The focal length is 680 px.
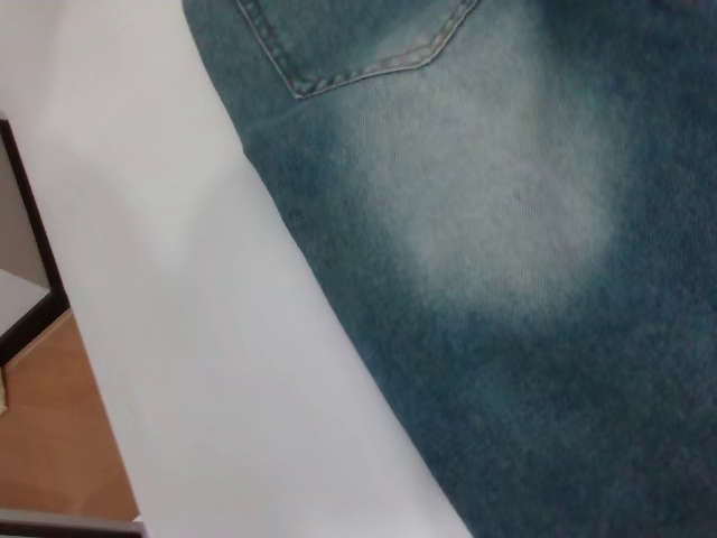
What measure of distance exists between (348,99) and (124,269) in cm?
12.4

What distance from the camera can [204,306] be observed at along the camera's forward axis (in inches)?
10.79

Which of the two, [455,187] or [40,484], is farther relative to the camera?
[40,484]

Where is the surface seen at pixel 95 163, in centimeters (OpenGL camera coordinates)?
(-13.4, 5.3, -33.8)

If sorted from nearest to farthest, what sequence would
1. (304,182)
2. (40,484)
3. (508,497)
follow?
(508,497)
(304,182)
(40,484)

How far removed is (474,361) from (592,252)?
0.050 metres

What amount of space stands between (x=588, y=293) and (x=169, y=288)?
169mm

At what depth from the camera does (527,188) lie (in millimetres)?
232

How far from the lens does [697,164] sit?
211 mm

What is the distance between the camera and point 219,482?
9.48 inches

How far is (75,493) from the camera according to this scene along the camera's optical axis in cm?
113.4

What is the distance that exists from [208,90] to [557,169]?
0.174 m

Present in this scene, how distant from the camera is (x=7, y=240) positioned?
49.27 inches

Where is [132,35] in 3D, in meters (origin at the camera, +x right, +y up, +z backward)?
(-0.125, 0.126, -0.366)

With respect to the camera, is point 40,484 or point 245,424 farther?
point 40,484

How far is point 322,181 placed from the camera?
0.882 feet

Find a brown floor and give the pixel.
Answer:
[55, 448]

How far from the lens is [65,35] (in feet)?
1.301
